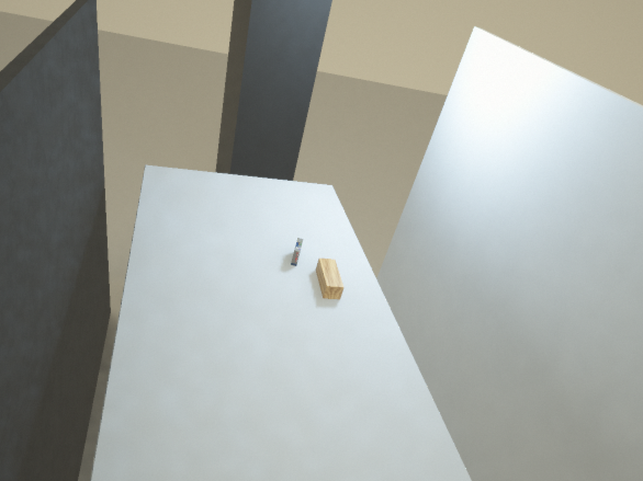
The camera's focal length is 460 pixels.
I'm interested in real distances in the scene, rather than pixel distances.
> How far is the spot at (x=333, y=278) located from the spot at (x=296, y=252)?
12 cm
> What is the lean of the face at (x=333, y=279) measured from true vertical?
90°
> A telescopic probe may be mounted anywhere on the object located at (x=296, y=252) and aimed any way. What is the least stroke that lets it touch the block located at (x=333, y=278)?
5 cm
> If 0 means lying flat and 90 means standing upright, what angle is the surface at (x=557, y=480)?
90°
